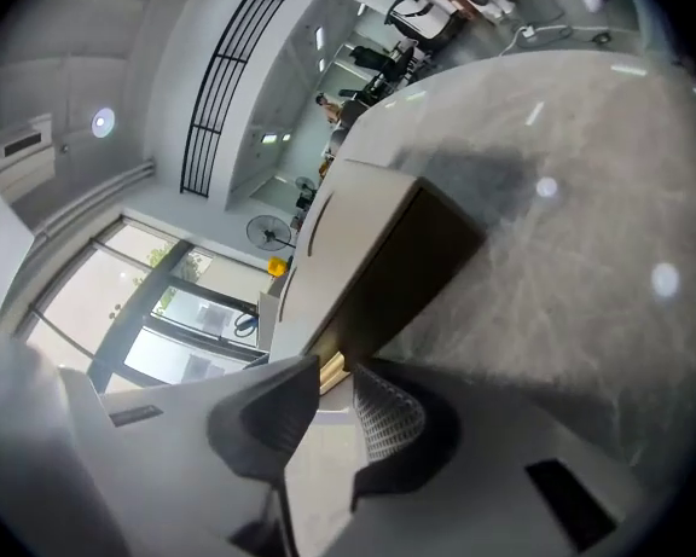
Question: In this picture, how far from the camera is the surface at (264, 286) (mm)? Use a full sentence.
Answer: Looking through the camera, the surface at (264, 286) is about 2870 millimetres away.

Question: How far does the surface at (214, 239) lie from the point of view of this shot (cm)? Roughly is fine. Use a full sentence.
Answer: From the viewpoint of this photo, the surface at (214, 239) is 262 centimetres away.

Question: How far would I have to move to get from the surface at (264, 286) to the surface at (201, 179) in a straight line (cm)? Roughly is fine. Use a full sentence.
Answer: As the crow flies, the surface at (264, 286) to the surface at (201, 179) is 270 centimetres.

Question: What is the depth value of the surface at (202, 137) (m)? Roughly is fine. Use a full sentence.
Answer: From the viewpoint of this photo, the surface at (202, 137) is 2.21 metres away.

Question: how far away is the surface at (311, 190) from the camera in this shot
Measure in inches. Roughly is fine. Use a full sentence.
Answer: The depth of the surface at (311, 190) is 208 inches.

